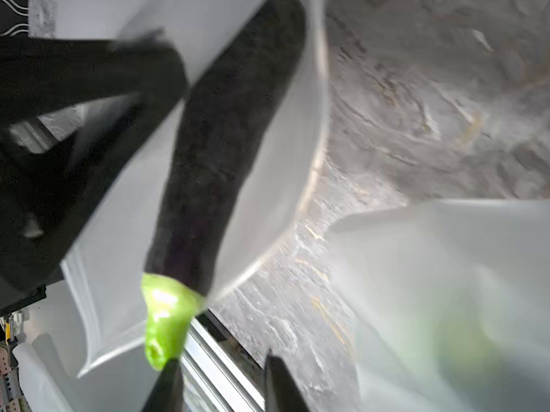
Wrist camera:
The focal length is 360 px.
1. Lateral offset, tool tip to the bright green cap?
Left: 0.7 inches
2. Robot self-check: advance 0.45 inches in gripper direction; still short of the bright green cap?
Yes
